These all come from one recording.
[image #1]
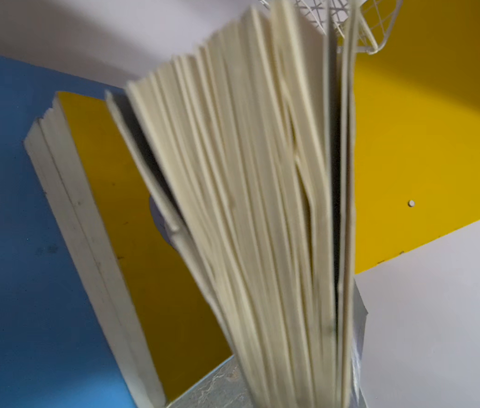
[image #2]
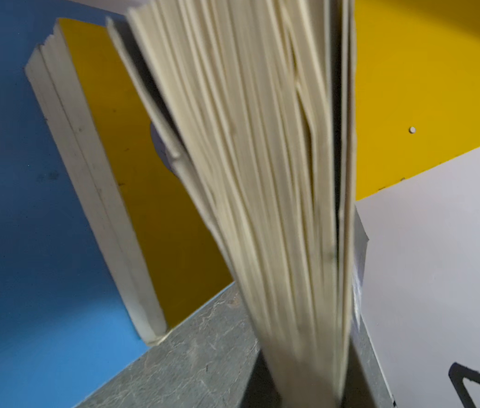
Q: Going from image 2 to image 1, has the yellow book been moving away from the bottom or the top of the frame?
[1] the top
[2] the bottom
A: 1
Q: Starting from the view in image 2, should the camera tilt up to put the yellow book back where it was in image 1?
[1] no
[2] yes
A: 2
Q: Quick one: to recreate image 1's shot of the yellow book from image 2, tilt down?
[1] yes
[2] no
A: 2
